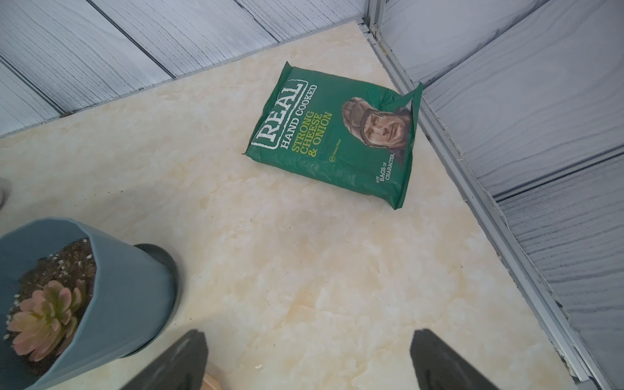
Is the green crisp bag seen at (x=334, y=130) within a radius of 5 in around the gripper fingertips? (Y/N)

N

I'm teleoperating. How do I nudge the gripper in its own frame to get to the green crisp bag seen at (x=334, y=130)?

right by 1.4 in; up by 1.2 in; forward by 10.7 in

